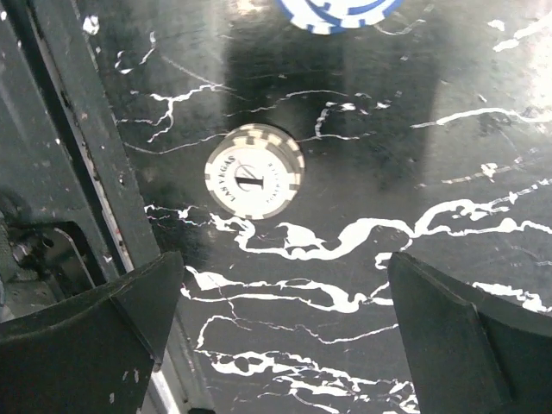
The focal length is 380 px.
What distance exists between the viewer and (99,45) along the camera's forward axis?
0.153 meters

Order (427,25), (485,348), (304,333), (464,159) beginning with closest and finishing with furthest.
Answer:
(485,348), (427,25), (464,159), (304,333)

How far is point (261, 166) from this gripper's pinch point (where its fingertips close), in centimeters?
4.0

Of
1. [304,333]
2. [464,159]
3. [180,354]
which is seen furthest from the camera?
[180,354]

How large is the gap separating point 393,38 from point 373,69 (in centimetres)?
1.3

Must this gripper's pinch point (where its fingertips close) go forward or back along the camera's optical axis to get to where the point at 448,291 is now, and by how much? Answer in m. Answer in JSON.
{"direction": "back", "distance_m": 0.053}

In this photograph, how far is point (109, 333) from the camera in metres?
0.090

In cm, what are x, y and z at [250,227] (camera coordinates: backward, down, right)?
(-19.1, 1.0, -1.3)

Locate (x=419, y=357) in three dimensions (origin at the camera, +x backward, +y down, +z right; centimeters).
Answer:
(-11.3, 4.6, 4.4)

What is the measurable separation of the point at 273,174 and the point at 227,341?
13.5cm

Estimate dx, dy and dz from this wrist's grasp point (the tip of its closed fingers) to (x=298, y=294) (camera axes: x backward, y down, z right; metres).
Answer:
(-0.063, 0.029, 0.009)

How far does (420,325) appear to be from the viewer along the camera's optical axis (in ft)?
0.369

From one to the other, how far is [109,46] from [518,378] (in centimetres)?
17.1

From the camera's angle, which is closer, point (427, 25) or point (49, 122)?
point (427, 25)

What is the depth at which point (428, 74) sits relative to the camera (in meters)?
0.140

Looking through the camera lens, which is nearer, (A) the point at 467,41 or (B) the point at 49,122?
(A) the point at 467,41

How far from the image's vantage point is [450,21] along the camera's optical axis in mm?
129

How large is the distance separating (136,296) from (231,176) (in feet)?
0.243

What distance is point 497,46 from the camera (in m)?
0.131

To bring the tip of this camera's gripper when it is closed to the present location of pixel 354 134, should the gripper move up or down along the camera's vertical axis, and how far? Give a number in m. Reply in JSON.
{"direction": "up", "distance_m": 0.051}

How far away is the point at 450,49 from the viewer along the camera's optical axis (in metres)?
0.134

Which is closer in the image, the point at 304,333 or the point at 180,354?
the point at 304,333

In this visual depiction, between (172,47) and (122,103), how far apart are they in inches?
1.40

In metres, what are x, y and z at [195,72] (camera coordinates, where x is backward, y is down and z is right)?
(-0.153, -0.054, -0.033)

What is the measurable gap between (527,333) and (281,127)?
11.9 centimetres

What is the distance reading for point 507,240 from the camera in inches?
6.78

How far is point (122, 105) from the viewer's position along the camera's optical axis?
166mm
